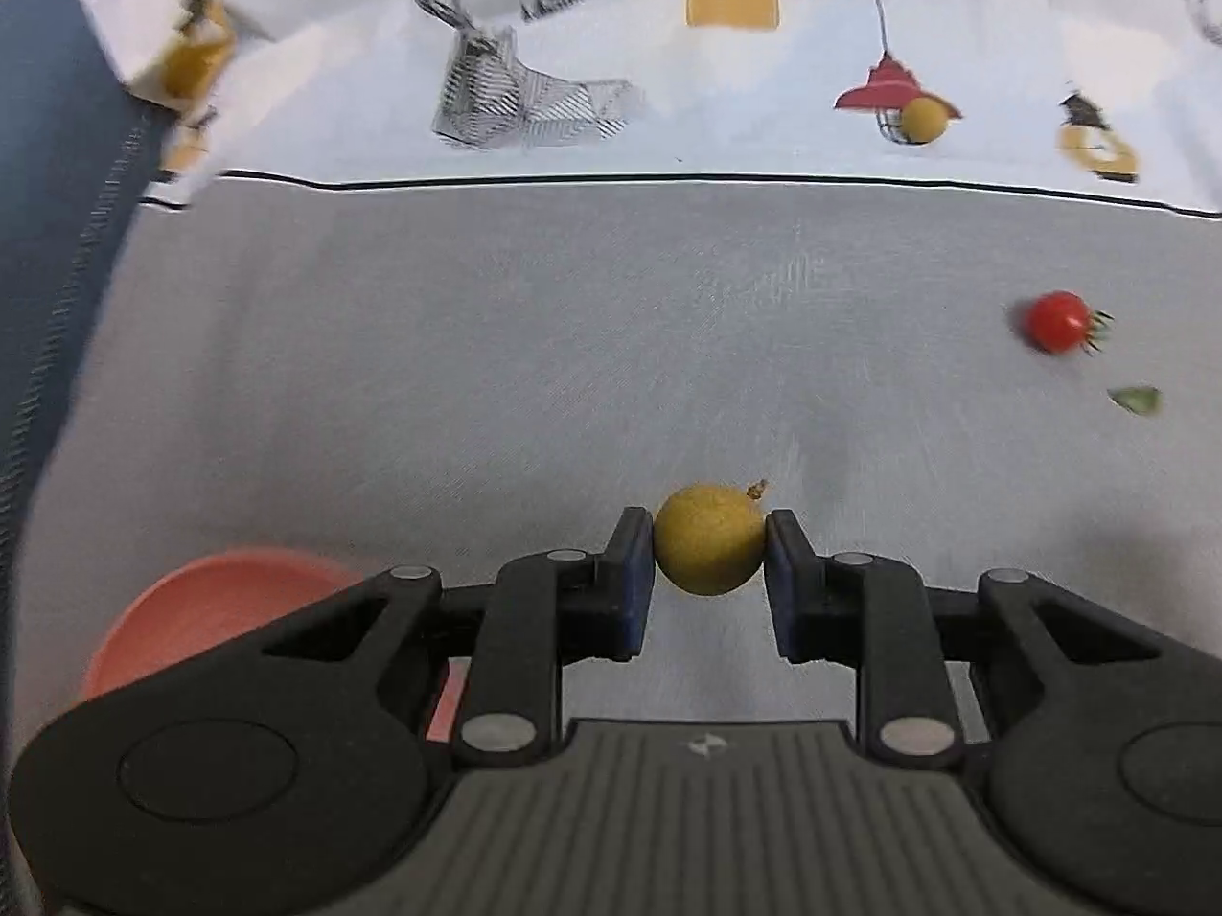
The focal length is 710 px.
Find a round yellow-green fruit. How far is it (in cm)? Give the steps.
Pixel: (707, 536)
Edge pixels: (709, 484), (709, 595)
Apparent size = 595 - 484 = 111 px
Actual size ≈ 2.2 cm
Distance = focal length × actual size / apparent size = 710 × 2.2 / 111 = 14.1 cm
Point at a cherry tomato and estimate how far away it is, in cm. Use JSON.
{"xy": [1058, 324], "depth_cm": 31.5}
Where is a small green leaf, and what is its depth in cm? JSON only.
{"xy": [1143, 401], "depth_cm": 31.1}
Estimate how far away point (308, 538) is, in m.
0.261
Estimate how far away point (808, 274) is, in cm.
34.3
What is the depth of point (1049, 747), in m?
0.054
